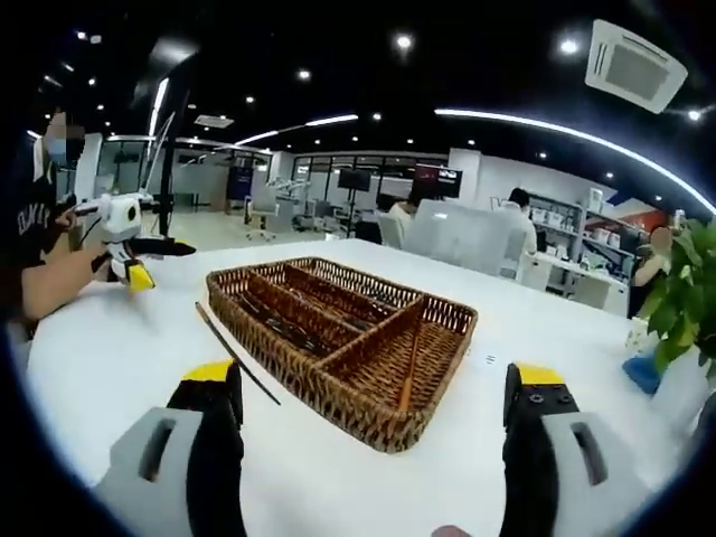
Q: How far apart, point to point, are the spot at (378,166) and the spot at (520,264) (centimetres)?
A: The 3D distance between the spot at (378,166) and the spot at (520,264) comes to 435.5 cm.
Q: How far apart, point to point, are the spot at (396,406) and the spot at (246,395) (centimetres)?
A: The 3D distance between the spot at (396,406) and the spot at (246,395) comes to 14.6 cm.
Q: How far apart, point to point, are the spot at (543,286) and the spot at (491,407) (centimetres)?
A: The 3D distance between the spot at (543,286) and the spot at (491,407) comes to 266.1 cm.
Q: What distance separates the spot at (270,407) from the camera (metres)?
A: The spot at (270,407) appears at a camera distance of 0.171 m.
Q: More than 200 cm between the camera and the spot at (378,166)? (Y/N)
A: Y
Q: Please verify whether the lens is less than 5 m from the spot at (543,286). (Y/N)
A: Y
